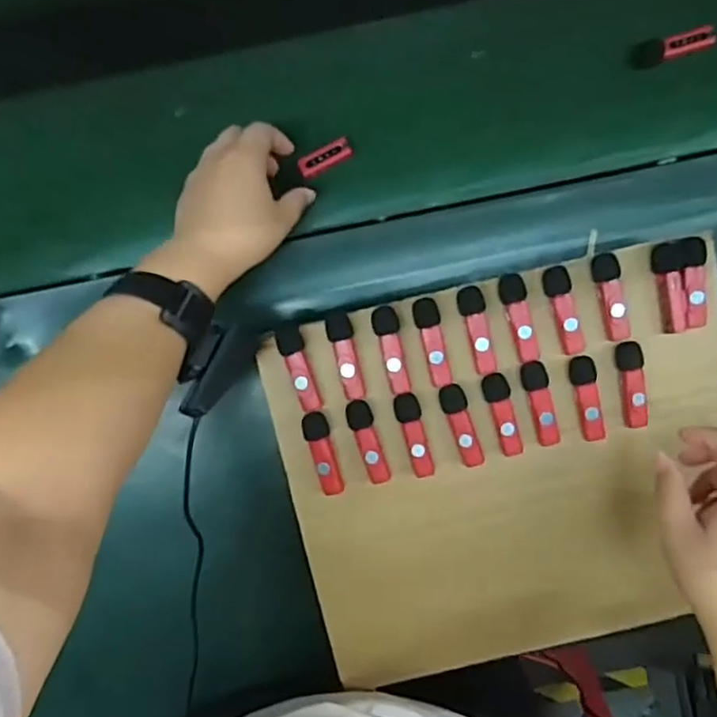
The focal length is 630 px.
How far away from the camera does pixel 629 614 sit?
489 mm

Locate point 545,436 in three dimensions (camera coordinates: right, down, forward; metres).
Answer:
(0.142, 0.060, 0.471)

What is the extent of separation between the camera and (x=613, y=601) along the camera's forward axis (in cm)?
49.6

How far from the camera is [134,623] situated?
0.573 metres

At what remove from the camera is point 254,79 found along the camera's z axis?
0.552 meters

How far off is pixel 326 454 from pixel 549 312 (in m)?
0.197

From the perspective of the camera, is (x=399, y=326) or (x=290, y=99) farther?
(x=290, y=99)

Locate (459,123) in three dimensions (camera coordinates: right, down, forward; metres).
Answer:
(0.089, -0.201, 0.561)

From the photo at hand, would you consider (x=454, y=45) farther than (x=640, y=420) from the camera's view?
Yes

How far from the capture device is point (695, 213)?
53.7 cm

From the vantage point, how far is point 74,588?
302mm

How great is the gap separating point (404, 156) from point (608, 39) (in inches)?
7.38

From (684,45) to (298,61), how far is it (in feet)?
1.031

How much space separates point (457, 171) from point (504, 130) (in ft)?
0.170

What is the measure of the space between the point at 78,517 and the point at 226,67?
0.396 metres

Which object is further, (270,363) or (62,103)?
(62,103)

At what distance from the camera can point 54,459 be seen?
305 millimetres

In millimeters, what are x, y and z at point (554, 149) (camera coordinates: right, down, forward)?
(172, -180, 559)

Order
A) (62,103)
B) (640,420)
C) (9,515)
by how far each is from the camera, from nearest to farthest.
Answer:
(9,515) < (640,420) < (62,103)

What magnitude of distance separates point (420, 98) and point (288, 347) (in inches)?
9.96

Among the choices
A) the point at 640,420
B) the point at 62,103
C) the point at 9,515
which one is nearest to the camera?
the point at 9,515

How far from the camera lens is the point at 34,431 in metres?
0.306

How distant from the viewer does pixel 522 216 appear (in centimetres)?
53.2
